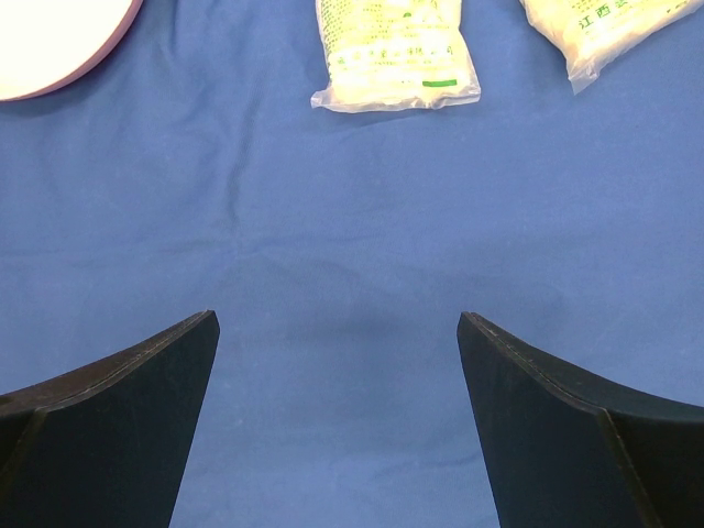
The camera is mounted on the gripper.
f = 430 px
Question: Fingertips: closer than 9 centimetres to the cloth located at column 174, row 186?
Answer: No

